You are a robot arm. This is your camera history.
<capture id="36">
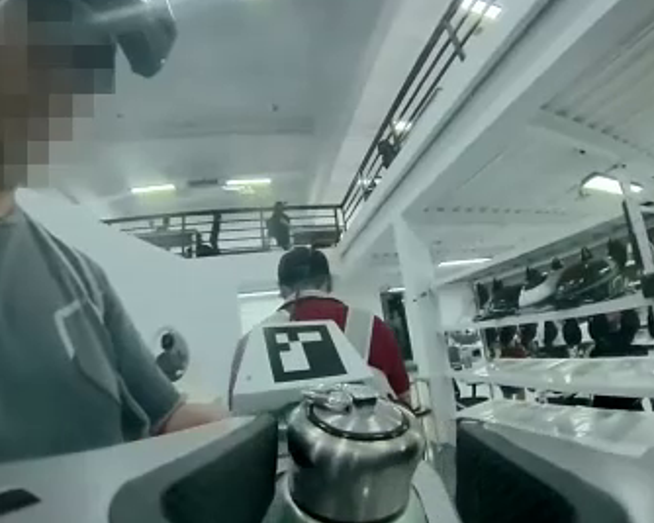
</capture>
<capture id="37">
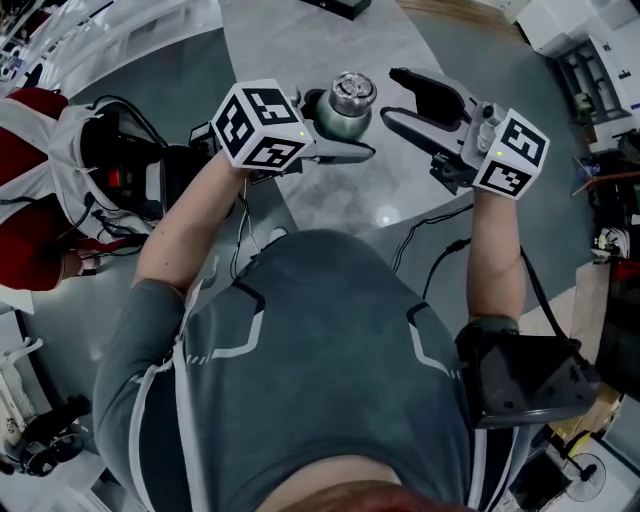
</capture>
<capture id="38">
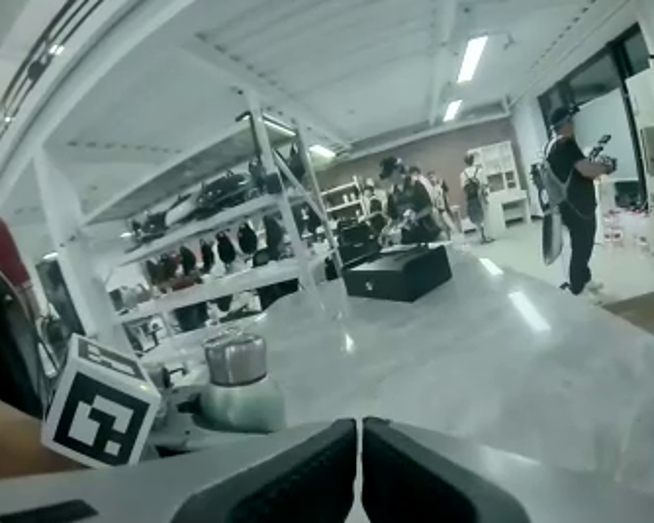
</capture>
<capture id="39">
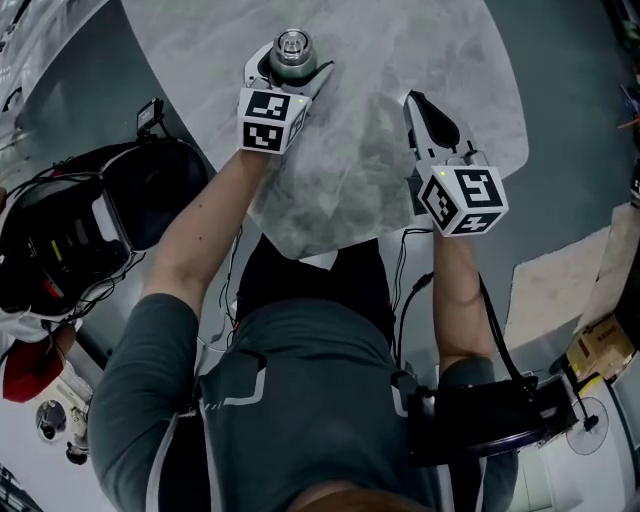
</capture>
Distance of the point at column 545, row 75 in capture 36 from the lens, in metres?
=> 1.19 meters
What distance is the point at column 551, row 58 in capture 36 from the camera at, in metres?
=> 1.10 meters
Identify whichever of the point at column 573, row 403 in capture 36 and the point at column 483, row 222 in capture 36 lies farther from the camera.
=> The point at column 483, row 222 in capture 36
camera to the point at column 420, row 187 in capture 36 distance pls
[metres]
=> 2.59 meters
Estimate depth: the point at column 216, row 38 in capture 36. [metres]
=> 3.49 meters
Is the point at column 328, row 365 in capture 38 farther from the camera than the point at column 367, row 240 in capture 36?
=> No
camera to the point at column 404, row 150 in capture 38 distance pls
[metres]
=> 5.30 meters
